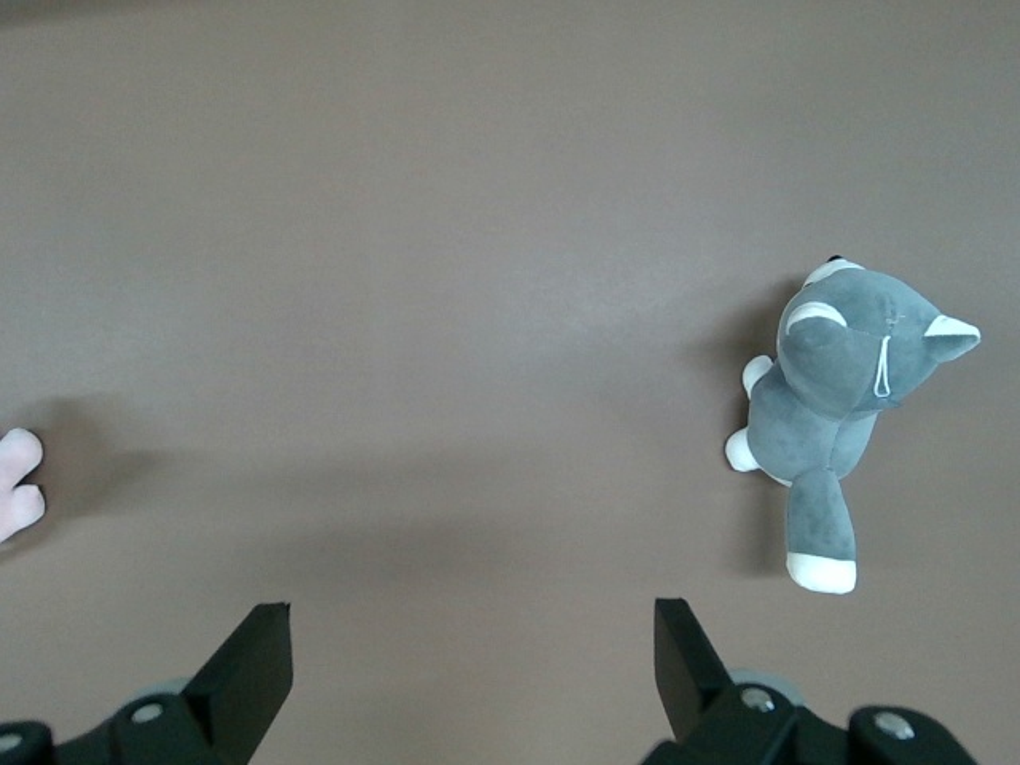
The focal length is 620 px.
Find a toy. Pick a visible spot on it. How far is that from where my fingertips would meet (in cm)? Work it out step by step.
Where the fingertips would meet: pixel (473, 609), depth ≈ 16.4 cm
Toy: pixel (23, 506), depth ≈ 58.0 cm
Forward = object depth - fingertip depth = 58.0 - 16.4 = 41.6 cm
Right of the fingertips ≈ -45.6 cm
Down from the fingertips ≈ 5.5 cm
Straight-line distance = √(forward² + right² + down²) = √(41.6² + (-45.6)² + 5.5²) = 62.0 cm
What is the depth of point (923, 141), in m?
0.59
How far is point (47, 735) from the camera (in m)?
0.10
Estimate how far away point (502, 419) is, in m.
0.60
